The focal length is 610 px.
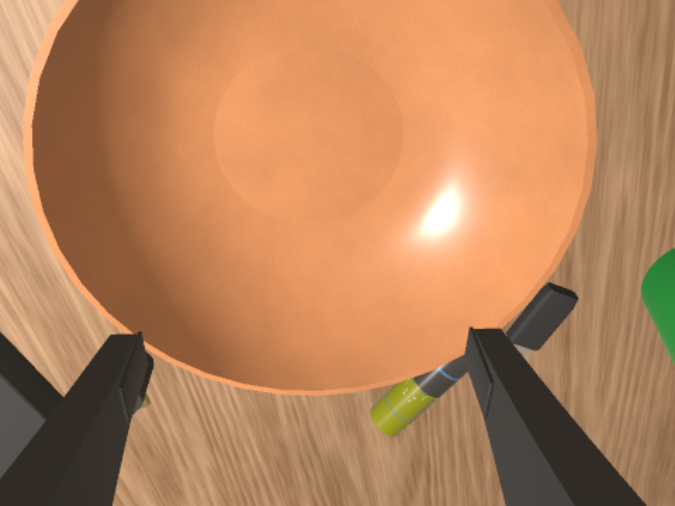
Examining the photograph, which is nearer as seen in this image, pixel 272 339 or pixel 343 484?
pixel 272 339

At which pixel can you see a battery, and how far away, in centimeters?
(415, 397), 32.3 centimeters

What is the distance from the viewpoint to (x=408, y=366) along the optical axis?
10.44 inches

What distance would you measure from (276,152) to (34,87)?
10.1cm

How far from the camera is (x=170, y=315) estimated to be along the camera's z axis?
261mm

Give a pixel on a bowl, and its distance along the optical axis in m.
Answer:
[310,176], 0.266 m

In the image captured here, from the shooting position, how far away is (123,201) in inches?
9.69

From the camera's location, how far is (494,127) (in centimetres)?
24.0

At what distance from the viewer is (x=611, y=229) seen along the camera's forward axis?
0.293 m

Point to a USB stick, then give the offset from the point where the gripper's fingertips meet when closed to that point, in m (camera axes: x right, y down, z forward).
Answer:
(542, 318), offset (0.110, 0.011, 0.166)

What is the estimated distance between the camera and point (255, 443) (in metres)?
0.370

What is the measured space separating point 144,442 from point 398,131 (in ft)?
0.809

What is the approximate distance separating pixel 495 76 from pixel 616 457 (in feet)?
0.903

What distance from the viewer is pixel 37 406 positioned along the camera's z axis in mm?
319

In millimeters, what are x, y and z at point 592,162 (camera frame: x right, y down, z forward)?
(86, -31, 211)

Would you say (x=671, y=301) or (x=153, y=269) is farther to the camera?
(x=671, y=301)

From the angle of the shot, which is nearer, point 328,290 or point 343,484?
point 328,290

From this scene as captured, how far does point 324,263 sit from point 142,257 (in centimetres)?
8.3

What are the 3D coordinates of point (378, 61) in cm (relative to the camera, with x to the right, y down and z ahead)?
(1.6, -7.5, 23.9)

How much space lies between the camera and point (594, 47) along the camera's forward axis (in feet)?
0.804
